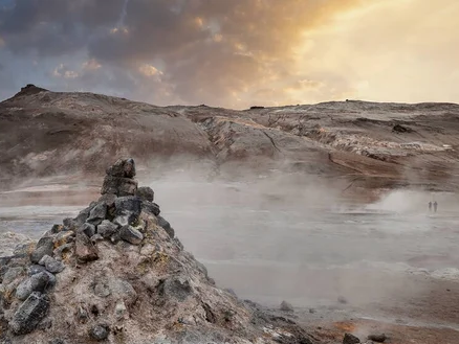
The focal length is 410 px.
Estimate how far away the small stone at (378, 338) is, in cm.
614.1
